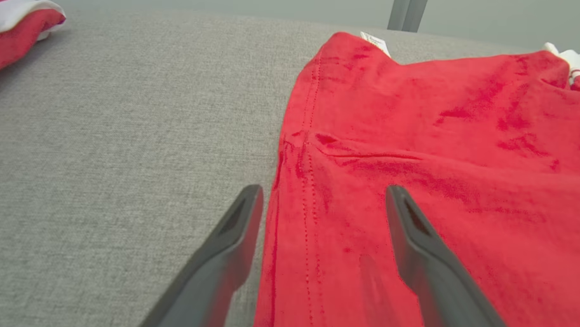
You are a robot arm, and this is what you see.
Operator: Of the two, the spot at (157, 232) and the spot at (124, 110), which one is farther back?
Robot: the spot at (124, 110)
